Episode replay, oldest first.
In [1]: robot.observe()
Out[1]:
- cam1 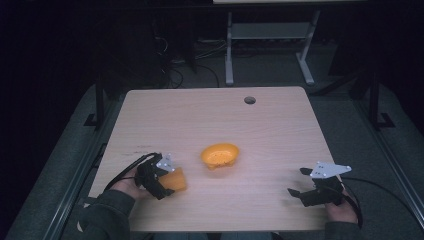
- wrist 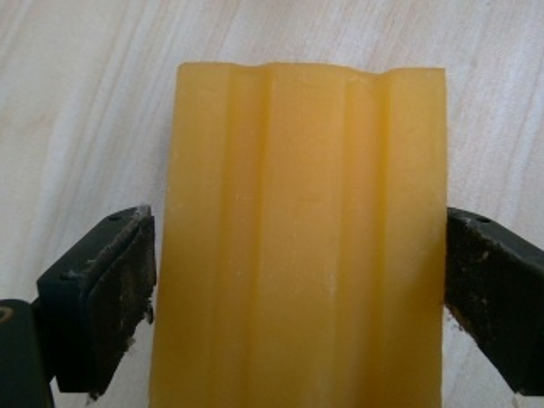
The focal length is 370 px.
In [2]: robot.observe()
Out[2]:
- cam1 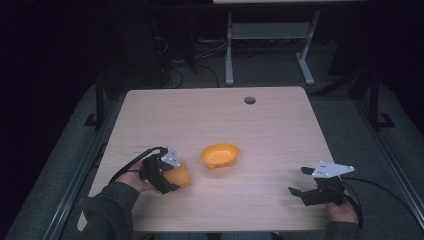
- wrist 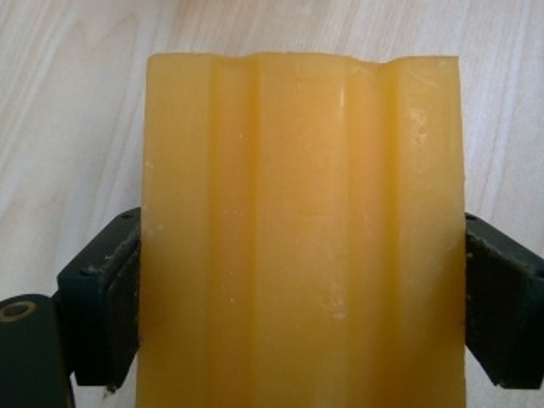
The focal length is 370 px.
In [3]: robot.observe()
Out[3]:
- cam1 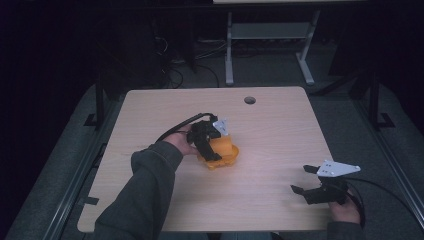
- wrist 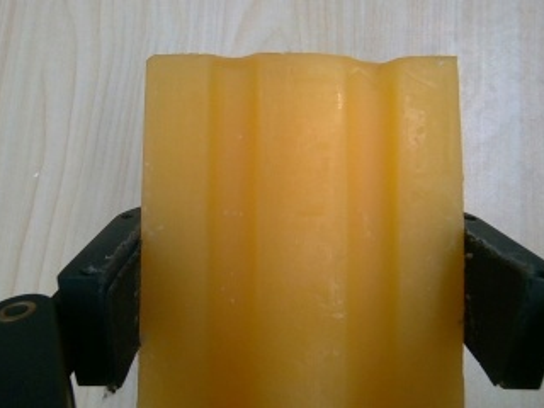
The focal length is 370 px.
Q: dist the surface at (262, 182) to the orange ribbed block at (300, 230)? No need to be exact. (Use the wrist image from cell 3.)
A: The 3D distance between the surface at (262, 182) and the orange ribbed block at (300, 230) comes to 12 mm.
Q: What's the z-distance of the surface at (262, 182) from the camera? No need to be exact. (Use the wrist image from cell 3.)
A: The surface at (262, 182) has a depth from the camera of 75 mm.
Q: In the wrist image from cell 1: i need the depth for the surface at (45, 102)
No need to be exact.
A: The distance from the camera to the surface at (45, 102) is 132 mm.
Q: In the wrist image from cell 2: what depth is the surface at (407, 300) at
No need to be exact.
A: The distance between the lens and the surface at (407, 300) is 76 mm.
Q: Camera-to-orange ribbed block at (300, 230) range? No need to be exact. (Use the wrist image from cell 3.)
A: The distance from the camera to the orange ribbed block at (300, 230) is 74 mm.
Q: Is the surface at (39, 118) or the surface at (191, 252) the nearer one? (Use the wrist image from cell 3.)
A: Of the surface at (39, 118) and the surface at (191, 252), nearest the camera position is the surface at (191, 252).
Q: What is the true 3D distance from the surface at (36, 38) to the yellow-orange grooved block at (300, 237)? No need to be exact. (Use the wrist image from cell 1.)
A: As the crow flies, the surface at (36, 38) to the yellow-orange grooved block at (300, 237) is 129 mm.
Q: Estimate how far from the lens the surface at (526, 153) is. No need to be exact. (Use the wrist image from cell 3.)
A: The surface at (526, 153) has a depth from the camera of 190 mm.
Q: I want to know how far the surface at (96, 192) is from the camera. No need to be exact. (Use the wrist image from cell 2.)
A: Along the camera's viewing axis, the surface at (96, 192) is 143 mm out.
